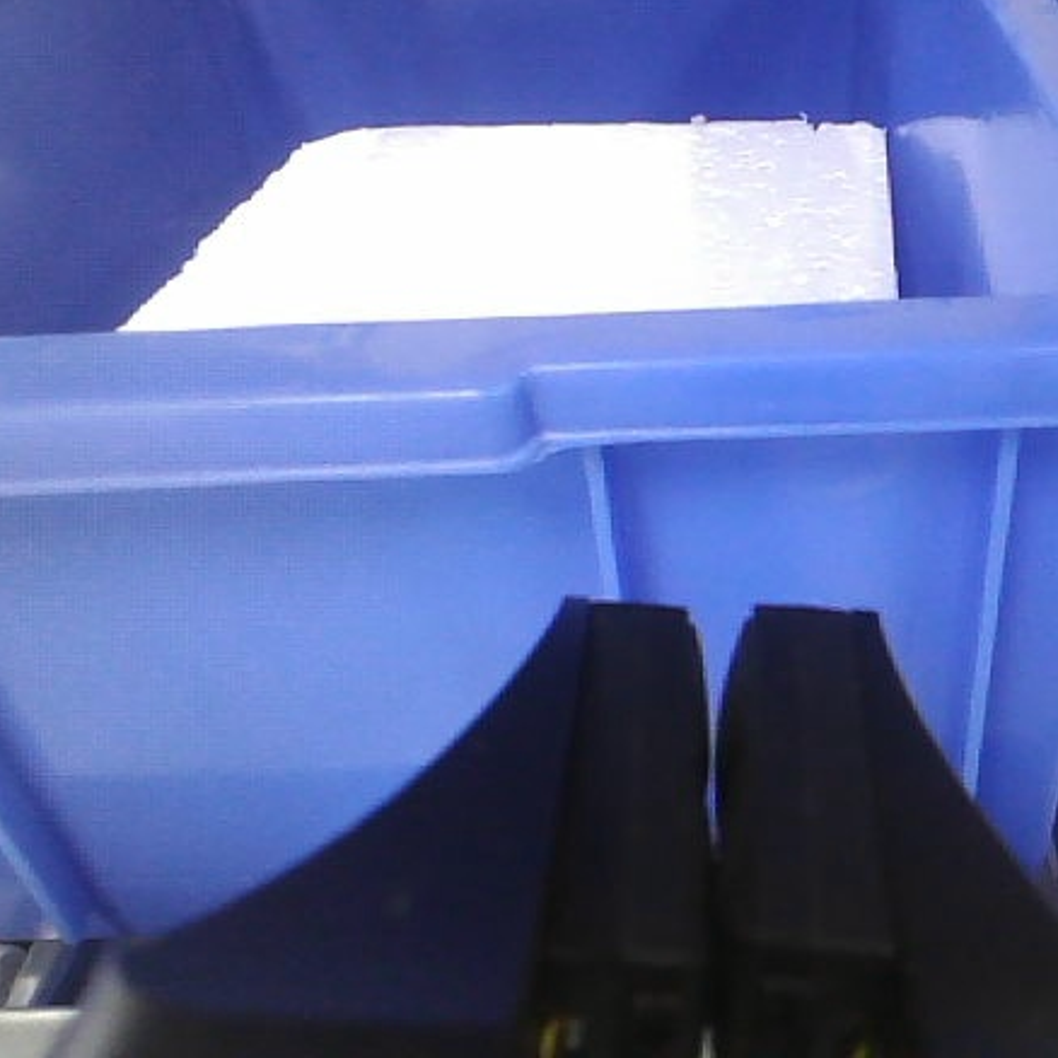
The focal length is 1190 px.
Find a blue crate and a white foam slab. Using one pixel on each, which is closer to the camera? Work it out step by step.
Blue crate: at (660, 382), depth ~ 17.0 cm
White foam slab: at (542, 225), depth ~ 43.5 cm
Compare the depths: 17.0 < 43.5
Closer to the camera: blue crate
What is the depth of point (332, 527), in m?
0.206
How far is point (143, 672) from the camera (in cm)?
23.2
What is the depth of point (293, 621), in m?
0.222
